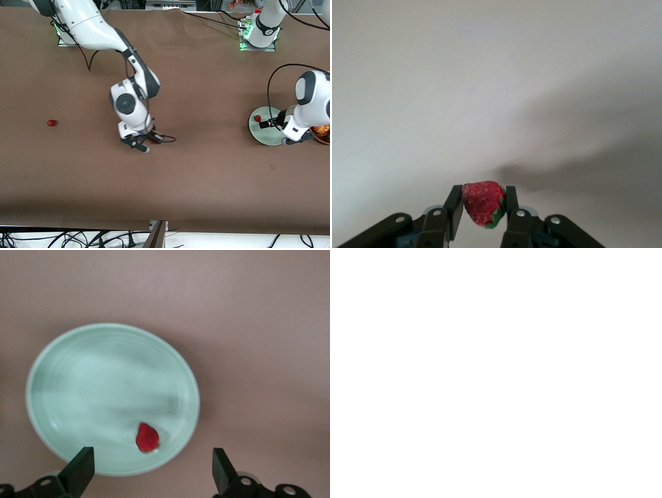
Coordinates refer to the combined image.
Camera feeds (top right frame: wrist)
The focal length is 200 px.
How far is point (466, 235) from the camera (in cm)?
21.7
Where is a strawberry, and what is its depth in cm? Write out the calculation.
Position in the image: (483, 202)
Edge pixels: (464, 205), (506, 205)
Size in pixels = 506 - 464 = 42 px
Real size ~ 2.8 cm
Depth = focal length * real size / size in pixels = 200 * 2.8 / 42 = 13.3 cm
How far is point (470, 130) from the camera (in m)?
0.200
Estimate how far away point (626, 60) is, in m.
0.160
